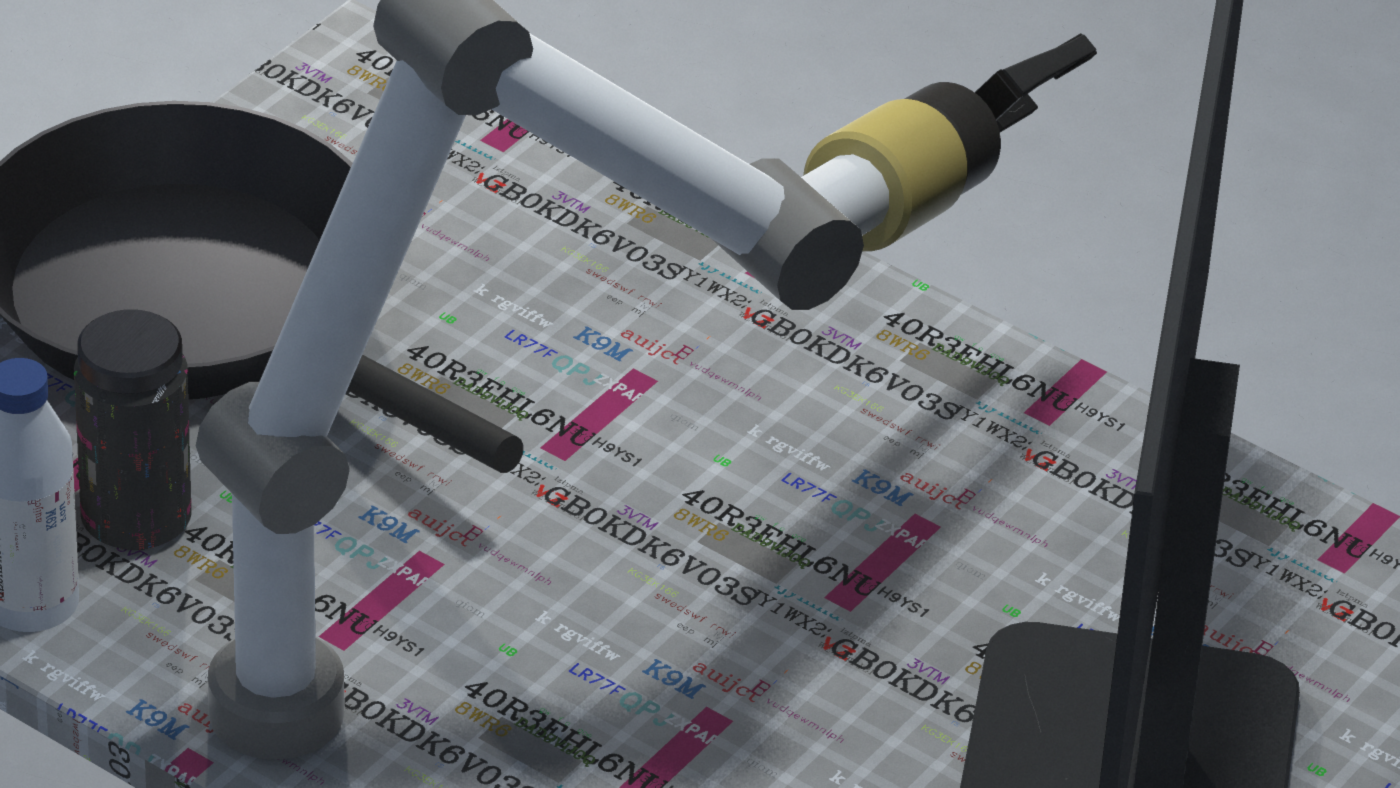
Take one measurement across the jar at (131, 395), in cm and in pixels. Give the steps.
Physical size ≈ 13.7 cm
Edge pixels: (129, 309), (135, 549)
Size in pixels = √((135 − 129)² + (549 − 309)²) = 240 px
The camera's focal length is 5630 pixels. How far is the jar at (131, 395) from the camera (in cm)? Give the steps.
Depth = focal length × physical size / size in pixels = 5630 × 13.7 / 240 = 321.4 cm
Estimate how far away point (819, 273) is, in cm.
284.8
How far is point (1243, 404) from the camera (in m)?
4.210
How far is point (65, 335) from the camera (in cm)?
321.4
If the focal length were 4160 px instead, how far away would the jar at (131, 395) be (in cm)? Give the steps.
Depth = focal length × physical size / size in pixels = 4160 × 13.7 / 240 = 237.5 cm
